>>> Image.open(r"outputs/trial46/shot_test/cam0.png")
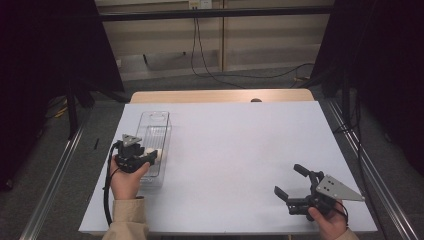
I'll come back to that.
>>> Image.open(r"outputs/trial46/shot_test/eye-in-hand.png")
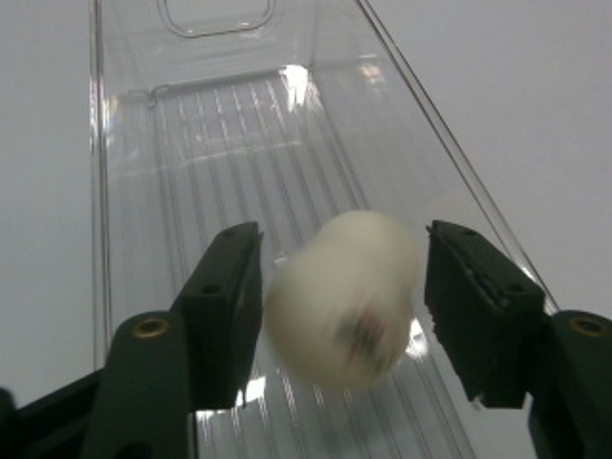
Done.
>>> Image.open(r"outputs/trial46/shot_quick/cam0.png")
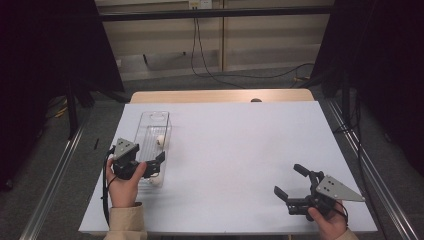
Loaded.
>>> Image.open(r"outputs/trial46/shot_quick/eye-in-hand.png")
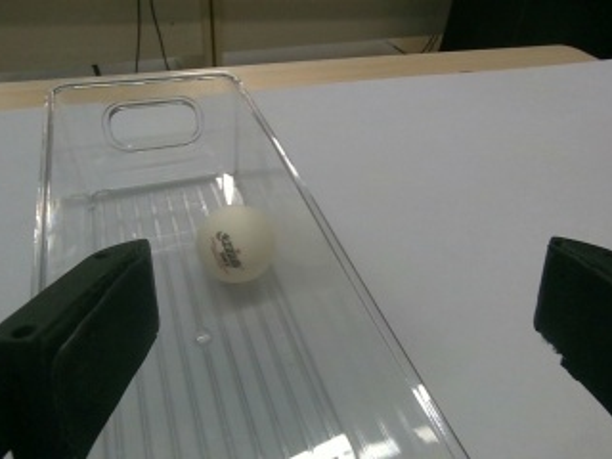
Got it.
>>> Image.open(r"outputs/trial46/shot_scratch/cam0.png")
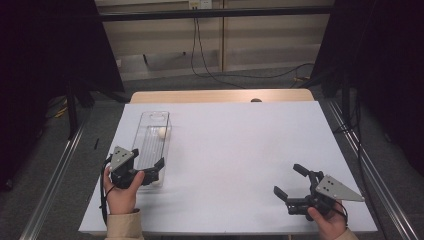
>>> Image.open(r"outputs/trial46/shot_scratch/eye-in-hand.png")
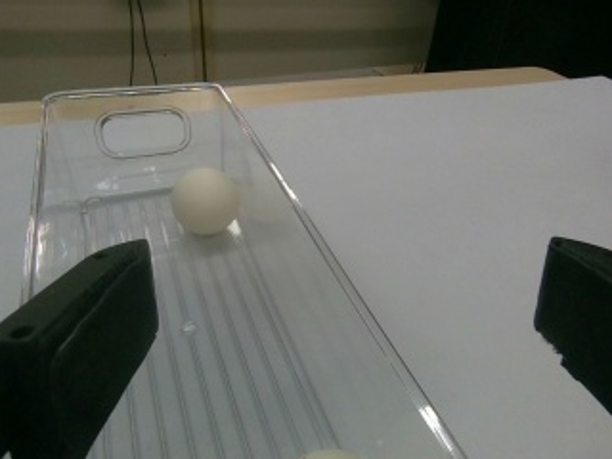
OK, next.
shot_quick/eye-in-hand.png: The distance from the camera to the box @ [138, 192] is 26.7 cm.
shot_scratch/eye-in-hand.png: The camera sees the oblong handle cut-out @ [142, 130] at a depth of 28.5 cm.
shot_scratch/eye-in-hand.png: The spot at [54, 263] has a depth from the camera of 23.2 cm.
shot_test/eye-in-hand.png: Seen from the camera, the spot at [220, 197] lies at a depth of 19.6 cm.
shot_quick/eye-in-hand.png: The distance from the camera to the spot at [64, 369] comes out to 6.0 cm.
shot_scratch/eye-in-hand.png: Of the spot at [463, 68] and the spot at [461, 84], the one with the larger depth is the spot at [463, 68].
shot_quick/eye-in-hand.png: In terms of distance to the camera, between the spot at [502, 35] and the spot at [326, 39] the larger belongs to the spot at [326, 39].
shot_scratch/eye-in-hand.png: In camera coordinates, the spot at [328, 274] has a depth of 24.6 cm.
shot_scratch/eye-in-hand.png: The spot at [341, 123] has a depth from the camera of 39.8 cm.
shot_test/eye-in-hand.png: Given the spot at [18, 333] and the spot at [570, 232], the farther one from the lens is the spot at [570, 232].
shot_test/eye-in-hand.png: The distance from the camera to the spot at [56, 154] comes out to 21.2 cm.
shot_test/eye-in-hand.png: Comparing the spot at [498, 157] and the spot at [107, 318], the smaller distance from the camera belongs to the spot at [107, 318].
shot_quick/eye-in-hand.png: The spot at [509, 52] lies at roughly 58.0 cm from the camera.
